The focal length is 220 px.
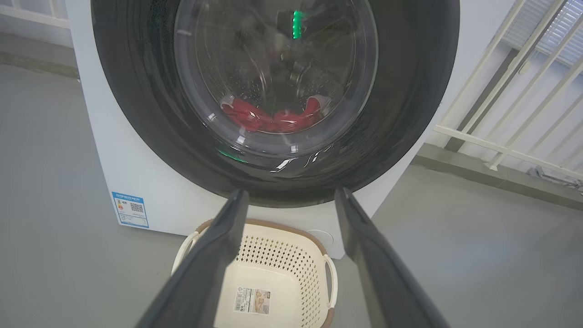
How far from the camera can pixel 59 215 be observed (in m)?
0.50

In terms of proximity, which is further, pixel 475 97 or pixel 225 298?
pixel 475 97

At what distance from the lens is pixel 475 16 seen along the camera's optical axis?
0.28 metres

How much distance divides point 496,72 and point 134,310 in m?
1.78

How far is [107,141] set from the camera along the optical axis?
395 mm

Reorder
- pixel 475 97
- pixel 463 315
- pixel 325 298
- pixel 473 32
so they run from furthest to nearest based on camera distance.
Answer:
pixel 475 97
pixel 463 315
pixel 325 298
pixel 473 32

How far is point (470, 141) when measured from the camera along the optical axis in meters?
1.36

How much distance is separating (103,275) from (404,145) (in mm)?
649

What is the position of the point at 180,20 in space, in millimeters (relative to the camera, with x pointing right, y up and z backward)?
(-156, 216, -299)

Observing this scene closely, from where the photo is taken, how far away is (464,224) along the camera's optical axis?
110.4cm

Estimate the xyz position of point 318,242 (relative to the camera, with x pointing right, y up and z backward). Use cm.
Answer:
(6.1, -16.0, -52.9)

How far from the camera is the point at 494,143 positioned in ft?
4.41

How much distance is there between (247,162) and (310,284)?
1.078 ft

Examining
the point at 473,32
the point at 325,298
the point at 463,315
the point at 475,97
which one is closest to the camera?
the point at 473,32

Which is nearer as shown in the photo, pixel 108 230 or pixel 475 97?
pixel 108 230

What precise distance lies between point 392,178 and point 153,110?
17.29 inches

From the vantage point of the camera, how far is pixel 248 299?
1.678 feet

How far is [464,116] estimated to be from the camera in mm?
1298

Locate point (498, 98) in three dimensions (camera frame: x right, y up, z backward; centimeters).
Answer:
(116.7, 43.7, -120.5)

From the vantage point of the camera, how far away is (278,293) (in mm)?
547

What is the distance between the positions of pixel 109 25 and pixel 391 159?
44.0cm

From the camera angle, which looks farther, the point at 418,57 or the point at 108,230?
the point at 108,230

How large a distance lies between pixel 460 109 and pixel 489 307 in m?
1.05
